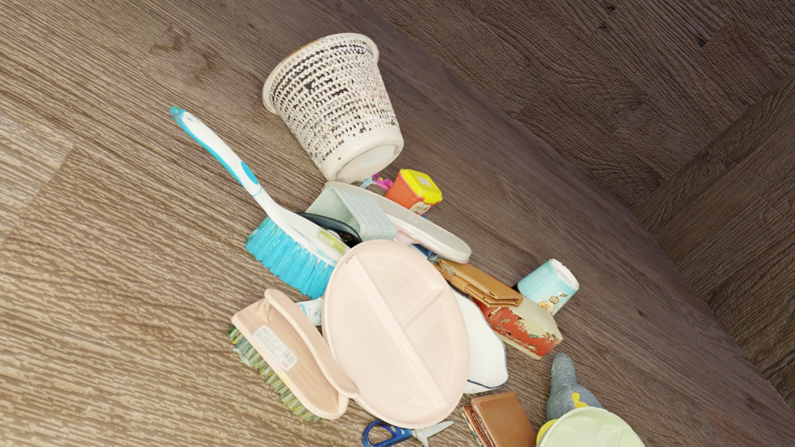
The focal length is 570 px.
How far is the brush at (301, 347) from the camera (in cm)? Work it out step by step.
Opposite edges: (247, 306), (340, 416)
Physical size parallel to the image plane ~ 14.7 cm
Size in the image = sqrt((340 - 247)**2 + (416 - 306)**2) = 144 px
Depth = focal length * physical size / size in the image = 570 * 14.7 / 144 = 58.2 cm
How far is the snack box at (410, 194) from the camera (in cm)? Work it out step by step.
Opposite edges: (395, 177), (441, 201)
Physical size parallel to the image plane ~ 9.9 cm
Size in the image = sqrt((441 - 395)**2 + (201 - 177)**2) = 52 px
Depth = focal length * physical size / size in the image = 570 * 9.9 / 52 = 108.5 cm
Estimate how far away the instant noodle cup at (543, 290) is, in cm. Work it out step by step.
Opposite edges: (565, 266), (532, 301)
Physical size parallel to the image plane ~ 9.6 cm
Size in the image = sqrt((565 - 532)**2 + (301 - 266)**2) = 48 px
Depth = focal length * physical size / size in the image = 570 * 9.6 / 48 = 114.0 cm
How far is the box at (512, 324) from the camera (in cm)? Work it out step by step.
Opposite edges: (473, 297), (554, 349)
Physical size parallel to the image plane ~ 17.2 cm
Size in the image = sqrt((554 - 473)**2 + (349 - 297)**2) = 96 px
Depth = focal length * physical size / size in the image = 570 * 17.2 / 96 = 102.1 cm
